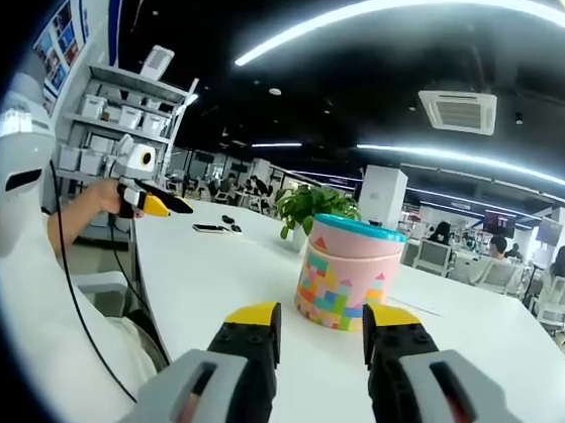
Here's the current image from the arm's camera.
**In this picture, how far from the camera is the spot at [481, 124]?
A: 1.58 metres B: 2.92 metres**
A

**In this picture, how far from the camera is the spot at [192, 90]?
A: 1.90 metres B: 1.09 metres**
A

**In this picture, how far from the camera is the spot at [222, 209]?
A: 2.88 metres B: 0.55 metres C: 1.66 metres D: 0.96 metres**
C

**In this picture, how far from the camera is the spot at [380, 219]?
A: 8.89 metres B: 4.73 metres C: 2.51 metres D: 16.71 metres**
B

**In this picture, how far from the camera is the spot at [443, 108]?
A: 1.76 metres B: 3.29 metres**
A

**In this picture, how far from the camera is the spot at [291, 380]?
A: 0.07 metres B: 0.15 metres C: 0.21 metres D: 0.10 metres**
C

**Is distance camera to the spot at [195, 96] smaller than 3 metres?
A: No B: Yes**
A

